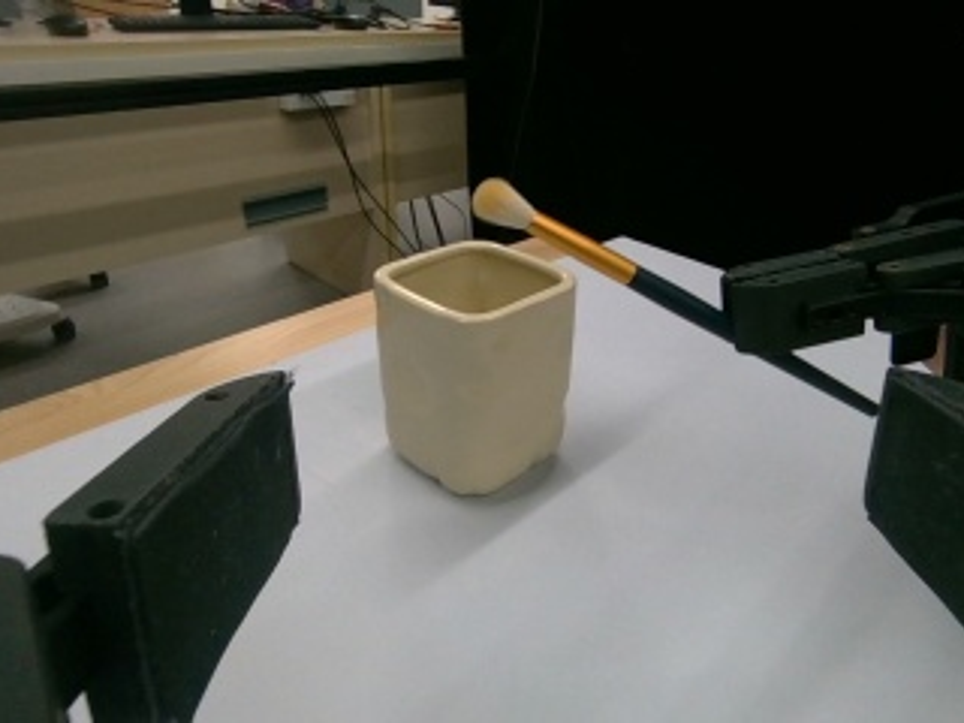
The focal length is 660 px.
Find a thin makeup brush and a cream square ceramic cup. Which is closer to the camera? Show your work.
Thin makeup brush: at (501, 206), depth ≈ 18.0 cm
Cream square ceramic cup: at (444, 393), depth ≈ 30.5 cm
Comparison: 18.0 < 30.5
Closer to the camera: thin makeup brush
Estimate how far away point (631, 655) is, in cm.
26.3
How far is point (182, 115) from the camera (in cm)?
128.9
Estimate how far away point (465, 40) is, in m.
1.441
